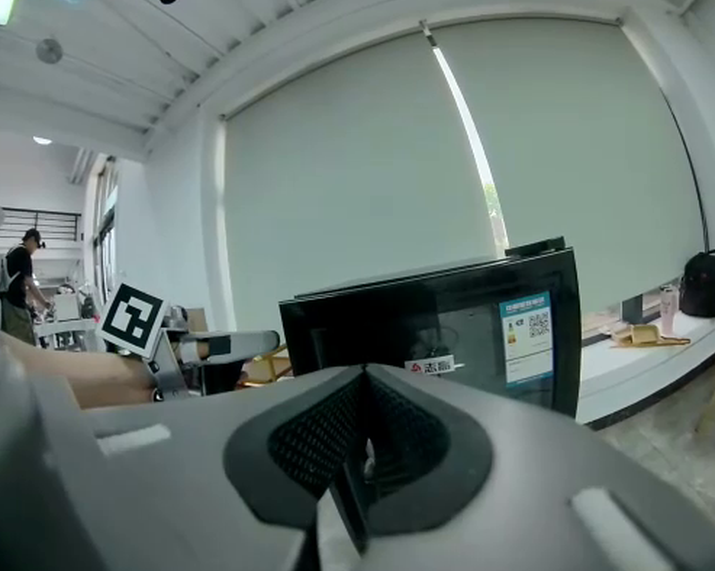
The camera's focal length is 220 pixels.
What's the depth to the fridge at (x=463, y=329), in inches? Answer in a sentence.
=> The distance between the lens and the fridge at (x=463, y=329) is 9.1 inches.
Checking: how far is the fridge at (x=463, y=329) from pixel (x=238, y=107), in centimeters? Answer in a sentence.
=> Measured point to point, the fridge at (x=463, y=329) and pixel (x=238, y=107) are 200.8 centimeters apart.
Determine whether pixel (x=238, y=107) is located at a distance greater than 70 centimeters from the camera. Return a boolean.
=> true
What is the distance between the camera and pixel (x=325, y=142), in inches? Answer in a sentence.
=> Relative to the camera, pixel (x=325, y=142) sits at a depth of 42.5 inches.
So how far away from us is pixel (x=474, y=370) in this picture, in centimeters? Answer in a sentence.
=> The estimated depth of pixel (x=474, y=370) from the camera is 23.1 centimeters.
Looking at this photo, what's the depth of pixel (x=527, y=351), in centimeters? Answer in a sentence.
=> Relative to the camera, pixel (x=527, y=351) sits at a depth of 21.1 centimeters.
